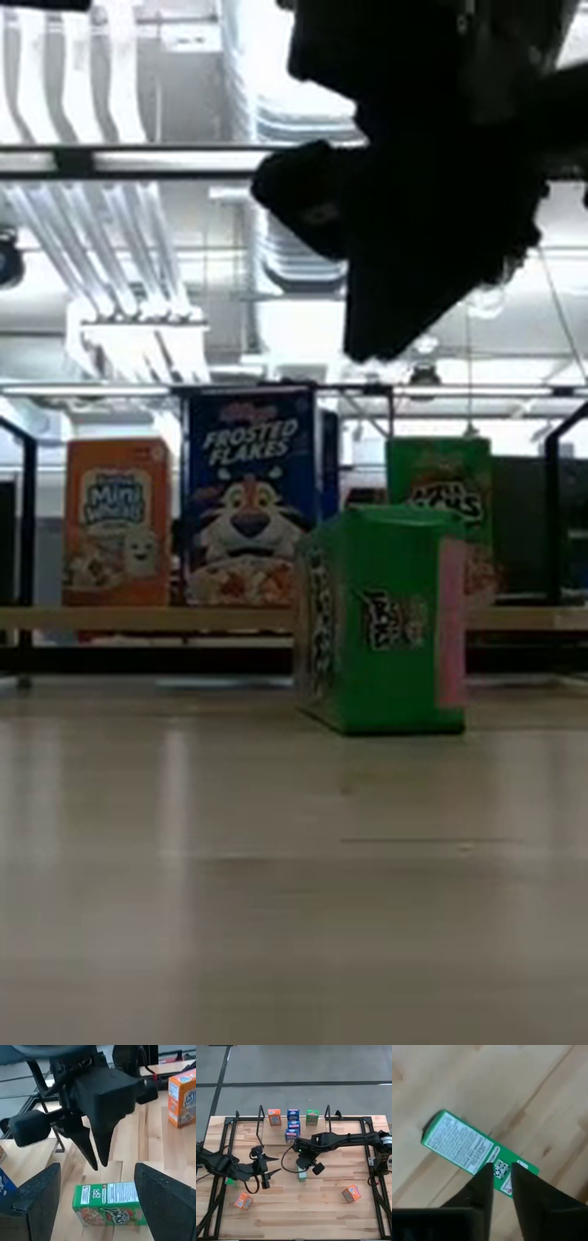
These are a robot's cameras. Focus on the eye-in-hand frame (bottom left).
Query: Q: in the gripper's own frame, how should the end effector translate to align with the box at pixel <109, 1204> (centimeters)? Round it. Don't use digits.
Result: Three centimetres to the right and fifteen centimetres down.
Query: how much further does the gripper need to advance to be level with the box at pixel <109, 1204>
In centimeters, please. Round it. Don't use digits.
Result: Fifteen centimetres.
